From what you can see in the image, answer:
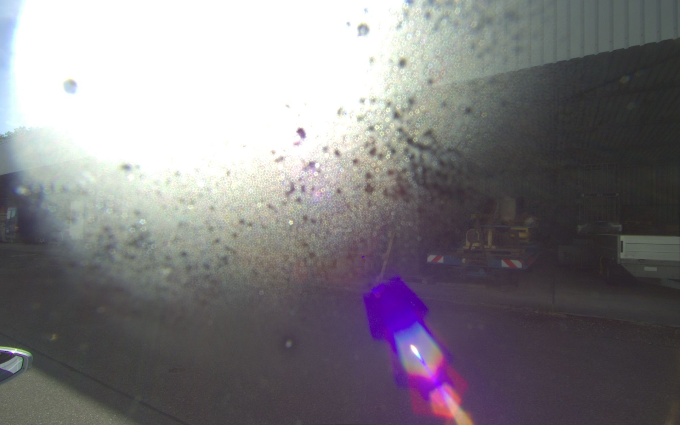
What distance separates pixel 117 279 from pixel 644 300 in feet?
37.3

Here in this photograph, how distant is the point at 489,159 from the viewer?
1678cm

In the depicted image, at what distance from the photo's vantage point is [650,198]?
52.0 ft

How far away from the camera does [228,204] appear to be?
782 inches

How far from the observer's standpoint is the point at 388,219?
32.2 feet

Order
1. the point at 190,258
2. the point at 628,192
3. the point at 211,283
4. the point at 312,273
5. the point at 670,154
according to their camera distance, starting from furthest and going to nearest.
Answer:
1. the point at 628,192
2. the point at 670,154
3. the point at 190,258
4. the point at 312,273
5. the point at 211,283

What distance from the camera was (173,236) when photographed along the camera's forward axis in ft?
37.8

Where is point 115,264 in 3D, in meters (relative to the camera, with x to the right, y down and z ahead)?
(-7.40, 1.44, 11.43)

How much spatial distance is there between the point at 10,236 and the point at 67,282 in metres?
19.4

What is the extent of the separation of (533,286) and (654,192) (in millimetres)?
12941

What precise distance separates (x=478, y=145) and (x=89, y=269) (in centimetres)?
1498

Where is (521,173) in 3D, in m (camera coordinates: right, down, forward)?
(9.72, -2.37, 18.62)

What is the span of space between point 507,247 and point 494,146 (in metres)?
9.13

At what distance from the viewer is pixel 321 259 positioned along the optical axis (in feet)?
30.8

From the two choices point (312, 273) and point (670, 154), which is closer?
point (312, 273)

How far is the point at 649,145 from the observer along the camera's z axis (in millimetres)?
13642

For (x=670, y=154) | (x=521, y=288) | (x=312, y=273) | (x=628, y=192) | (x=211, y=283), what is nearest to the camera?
(x=521, y=288)

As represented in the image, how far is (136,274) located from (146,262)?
2225 millimetres

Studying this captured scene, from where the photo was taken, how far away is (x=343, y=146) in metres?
16.4

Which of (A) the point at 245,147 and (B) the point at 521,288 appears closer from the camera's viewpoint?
(B) the point at 521,288

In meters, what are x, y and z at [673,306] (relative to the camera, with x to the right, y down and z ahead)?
(5.73, 1.45, 5.99)

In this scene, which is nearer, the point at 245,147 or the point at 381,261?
the point at 381,261

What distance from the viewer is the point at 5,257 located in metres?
13.9
